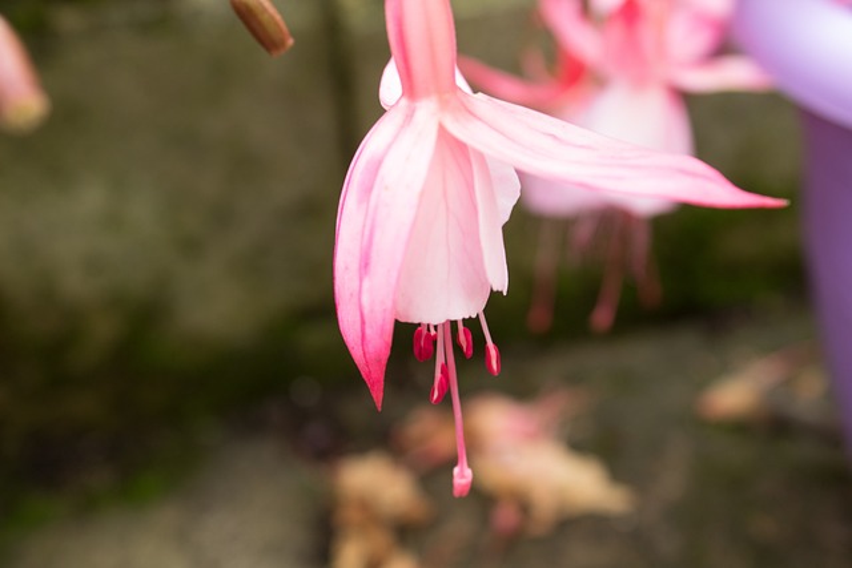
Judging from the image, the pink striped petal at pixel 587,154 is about 3.8 centimeters long.
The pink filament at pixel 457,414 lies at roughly 19.8 centimeters from the camera.
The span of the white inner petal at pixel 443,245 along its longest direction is 2.1 centimeters.
